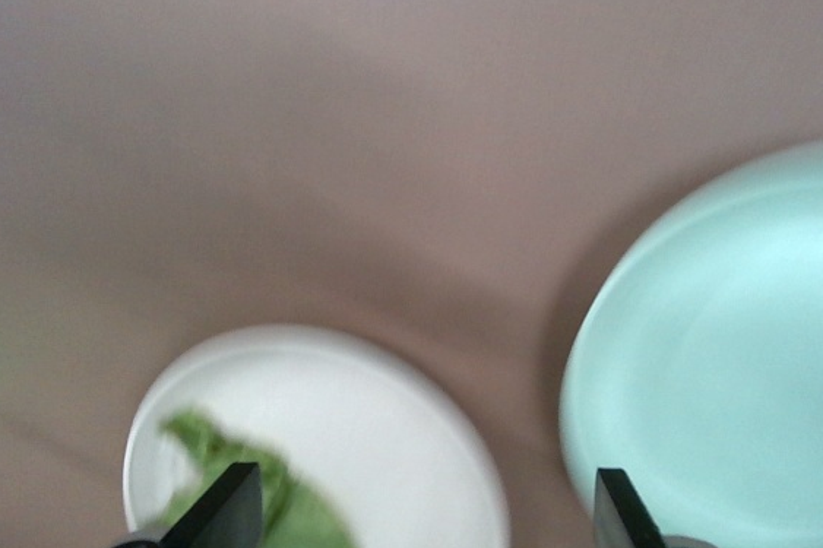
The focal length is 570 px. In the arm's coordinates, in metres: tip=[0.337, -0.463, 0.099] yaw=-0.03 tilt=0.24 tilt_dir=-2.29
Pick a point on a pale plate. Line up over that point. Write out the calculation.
Pale plate: pixel (402, 443)
Where the gripper would land: (477, 353)
Offset right in the image ~ -0.036 m
Offset up in the image ~ -0.046 m
Image right, in the arm's axes = (cos(yaw), sin(yaw)) = (cos(-0.03), sin(-0.03)) = (1.000, -0.030)
Image up, in the arm's axes = (-sin(yaw), cos(yaw)) = (0.030, 1.000)
Move = offset right * image right + offset up * image up = -0.036 * (1.000, -0.030) + (-0.046) * (0.030, 1.000) = (-0.037, -0.045) m
New position = tip + move = (0.337, -0.463) + (-0.037, -0.045) = (0.300, -0.508) m
Length of the move = sqrt((-0.037)**2 + (-0.045)**2) = 0.058 m
Lined up already (within 0.02 m)? 0.058 >= 0.02, so no
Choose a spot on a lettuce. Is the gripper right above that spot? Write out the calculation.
Lettuce: pixel (293, 545)
Where the gripper would land: (477, 353)
Offset right in the image ~ -0.098 m
Offset up in the image ~ -0.111 m
Image right, in the arm's axes = (cos(yaw), sin(yaw)) = (cos(-0.03), sin(-0.03)) = (1.000, -0.030)
Image up, in the arm's axes = (-sin(yaw), cos(yaw)) = (0.030, 1.000)
Move = offset right * image right + offset up * image up = -0.098 * (1.000, -0.030) + (-0.111) * (0.030, 1.000) = (-0.101, -0.108) m
New position = tip + move = (0.337, -0.463) + (-0.101, -0.108) = (0.236, -0.571) m
Length of the move = sqrt((-0.101)**2 + (-0.108)**2) = 0.148 m
Lined up (within 0.02 m)? 0.148 >= 0.02, so no
